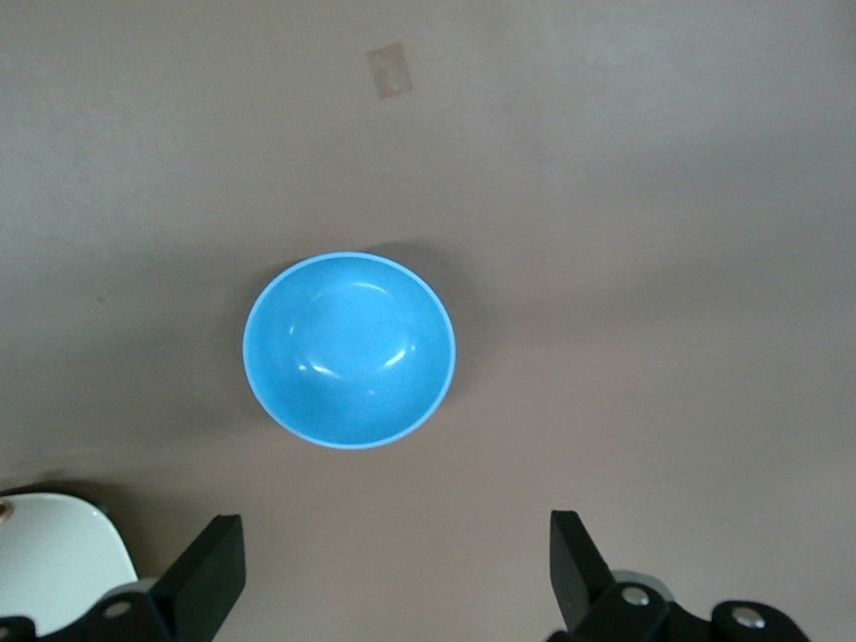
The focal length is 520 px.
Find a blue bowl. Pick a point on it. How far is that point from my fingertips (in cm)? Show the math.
Where the fingertips would meet: at (399, 522), depth: about 16.4 cm
Blue bowl: at (349, 337), depth: about 37.3 cm
Forward = object depth - fingertip depth = 37.3 - 16.4 = 20.9 cm
Right of the fingertips: about -4.9 cm
Down from the fingertips: about -5.4 cm
Distance = sqrt(forward^2 + right^2 + down^2) = sqrt(20.9^2 + (-4.9)^2 + (-5.4)^2) = 22.1 cm
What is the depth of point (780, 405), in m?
0.439
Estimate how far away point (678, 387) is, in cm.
42.4
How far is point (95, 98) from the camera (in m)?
0.323
